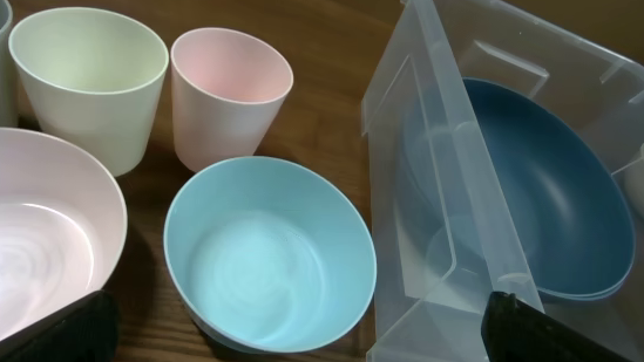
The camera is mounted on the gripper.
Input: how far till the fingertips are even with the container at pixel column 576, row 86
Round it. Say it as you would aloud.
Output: thirty-two centimetres
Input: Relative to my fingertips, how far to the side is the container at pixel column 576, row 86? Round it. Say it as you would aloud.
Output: right by twenty-eight centimetres
